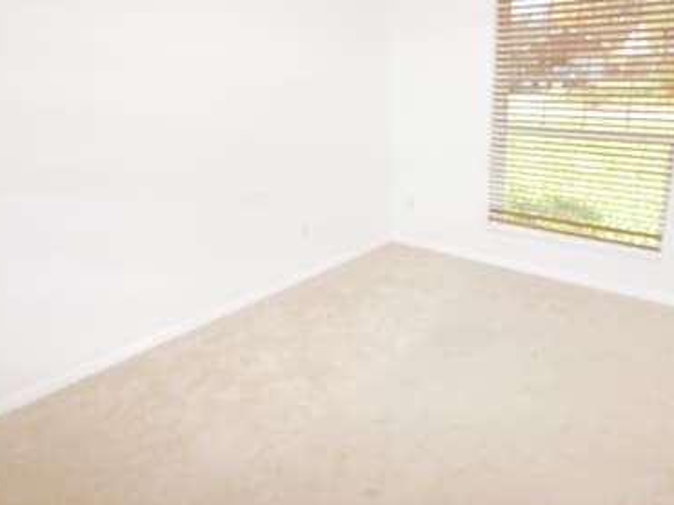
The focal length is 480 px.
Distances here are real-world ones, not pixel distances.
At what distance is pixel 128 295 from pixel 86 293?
0.19 metres

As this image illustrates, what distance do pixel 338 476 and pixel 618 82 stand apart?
248 centimetres

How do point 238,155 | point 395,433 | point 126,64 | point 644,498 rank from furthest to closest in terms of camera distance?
point 238,155, point 126,64, point 395,433, point 644,498

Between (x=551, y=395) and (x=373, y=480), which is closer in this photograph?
(x=373, y=480)

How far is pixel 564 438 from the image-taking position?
1759mm

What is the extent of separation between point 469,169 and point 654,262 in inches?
53.3

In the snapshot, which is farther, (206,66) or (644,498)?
(206,66)

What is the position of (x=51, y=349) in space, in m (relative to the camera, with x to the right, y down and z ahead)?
(-1.21, 0.42, 2.36)

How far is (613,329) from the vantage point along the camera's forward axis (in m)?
2.43

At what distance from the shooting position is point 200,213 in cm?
273

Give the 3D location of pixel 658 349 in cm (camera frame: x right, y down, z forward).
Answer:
(163, 49, 221)

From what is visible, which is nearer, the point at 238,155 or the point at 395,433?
the point at 395,433

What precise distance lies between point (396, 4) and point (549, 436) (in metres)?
2.95

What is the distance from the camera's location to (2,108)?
2023mm

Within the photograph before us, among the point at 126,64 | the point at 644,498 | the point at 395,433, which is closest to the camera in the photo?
the point at 644,498

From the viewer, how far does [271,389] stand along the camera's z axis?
88.7 inches

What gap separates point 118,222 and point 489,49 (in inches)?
93.6

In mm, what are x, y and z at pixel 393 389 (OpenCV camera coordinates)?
(272, 609, 2164)

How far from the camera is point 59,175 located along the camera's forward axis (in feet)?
7.24

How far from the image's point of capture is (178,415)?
2.15m

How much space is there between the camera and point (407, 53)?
3.38m

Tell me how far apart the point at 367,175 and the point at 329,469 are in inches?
91.2

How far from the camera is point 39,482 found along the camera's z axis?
1884 millimetres
